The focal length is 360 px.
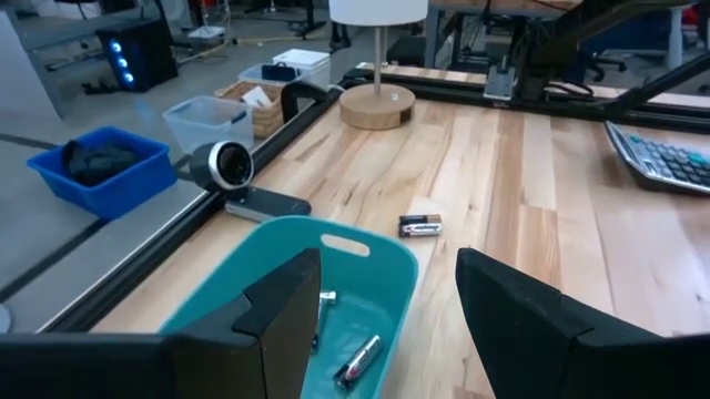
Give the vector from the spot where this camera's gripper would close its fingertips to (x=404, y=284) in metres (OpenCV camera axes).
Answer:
(0.027, 0.047, 0.183)

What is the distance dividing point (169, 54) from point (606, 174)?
3.81 meters

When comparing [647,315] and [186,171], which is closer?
[647,315]

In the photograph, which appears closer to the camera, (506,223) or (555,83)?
(506,223)

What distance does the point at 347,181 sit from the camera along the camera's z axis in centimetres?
50.9

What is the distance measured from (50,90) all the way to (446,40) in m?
3.17

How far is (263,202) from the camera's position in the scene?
438mm

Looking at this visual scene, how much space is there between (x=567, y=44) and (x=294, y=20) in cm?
507.5

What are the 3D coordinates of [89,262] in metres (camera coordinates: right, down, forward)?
(-1.229, 0.267, 1.625)

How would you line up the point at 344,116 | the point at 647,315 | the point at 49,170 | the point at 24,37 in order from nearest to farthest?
the point at 647,315 < the point at 344,116 < the point at 49,170 < the point at 24,37

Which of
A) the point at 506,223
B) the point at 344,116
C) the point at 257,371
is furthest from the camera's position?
the point at 344,116

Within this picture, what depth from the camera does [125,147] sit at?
207.7 centimetres

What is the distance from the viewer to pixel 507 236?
1.355 feet

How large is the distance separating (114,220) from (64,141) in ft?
3.97

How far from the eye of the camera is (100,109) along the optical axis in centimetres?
296.3

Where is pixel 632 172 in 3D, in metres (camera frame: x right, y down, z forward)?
(0.364, -0.042, 0.473)

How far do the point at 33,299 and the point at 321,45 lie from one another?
134.76 inches

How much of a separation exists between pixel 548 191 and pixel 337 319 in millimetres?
336

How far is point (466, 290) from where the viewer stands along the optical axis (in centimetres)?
9.9

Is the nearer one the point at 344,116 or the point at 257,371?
the point at 257,371

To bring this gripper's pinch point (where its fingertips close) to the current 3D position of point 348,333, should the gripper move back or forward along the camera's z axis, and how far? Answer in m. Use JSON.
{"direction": "forward", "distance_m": 0.206}

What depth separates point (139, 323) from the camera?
0.33 meters

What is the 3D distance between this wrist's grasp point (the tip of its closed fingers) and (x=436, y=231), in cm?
31.4

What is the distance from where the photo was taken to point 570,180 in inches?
19.64

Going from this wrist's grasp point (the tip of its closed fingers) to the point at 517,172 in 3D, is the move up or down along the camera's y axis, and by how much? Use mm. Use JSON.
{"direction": "up", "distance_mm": 64}

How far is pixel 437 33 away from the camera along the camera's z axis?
6.673 feet

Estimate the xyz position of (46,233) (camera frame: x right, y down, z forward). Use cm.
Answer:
(-157.6, 15.0, 179.5)
